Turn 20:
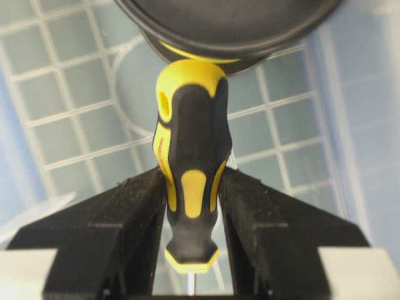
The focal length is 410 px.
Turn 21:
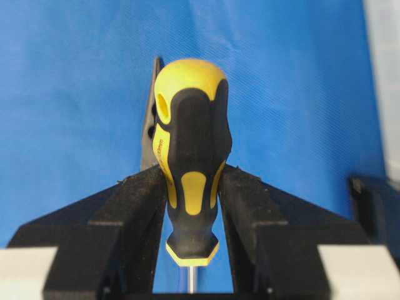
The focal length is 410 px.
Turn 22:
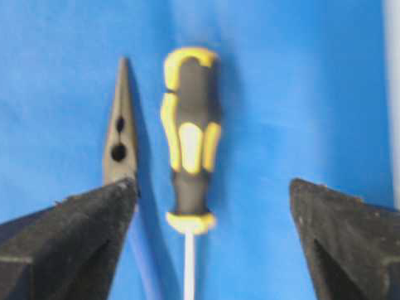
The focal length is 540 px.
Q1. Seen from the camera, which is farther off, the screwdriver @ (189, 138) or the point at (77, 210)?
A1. The screwdriver @ (189, 138).

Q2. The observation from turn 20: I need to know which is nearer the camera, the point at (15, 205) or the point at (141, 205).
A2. The point at (141, 205).

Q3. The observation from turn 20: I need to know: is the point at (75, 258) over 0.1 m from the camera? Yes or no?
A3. No.

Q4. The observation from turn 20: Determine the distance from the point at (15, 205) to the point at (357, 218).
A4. 0.198 m.

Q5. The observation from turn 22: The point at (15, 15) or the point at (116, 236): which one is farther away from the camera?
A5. The point at (15, 15).

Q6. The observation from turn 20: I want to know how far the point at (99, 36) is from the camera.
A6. 0.212 m.

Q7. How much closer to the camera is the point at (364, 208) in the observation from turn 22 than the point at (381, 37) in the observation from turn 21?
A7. 0.120 m.

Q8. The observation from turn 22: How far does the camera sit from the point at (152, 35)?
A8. 0.259 m.

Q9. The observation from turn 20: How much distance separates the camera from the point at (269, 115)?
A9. 0.218 m.

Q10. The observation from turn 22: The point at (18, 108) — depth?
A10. 0.272 m.

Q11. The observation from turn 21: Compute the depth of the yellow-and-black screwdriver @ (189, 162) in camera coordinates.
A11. 0.122 m.

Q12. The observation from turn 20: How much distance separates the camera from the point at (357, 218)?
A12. 0.231 m.

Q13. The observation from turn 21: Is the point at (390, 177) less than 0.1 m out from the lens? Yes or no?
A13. No.

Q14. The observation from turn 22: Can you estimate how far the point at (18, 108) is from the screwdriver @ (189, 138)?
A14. 0.094 m.

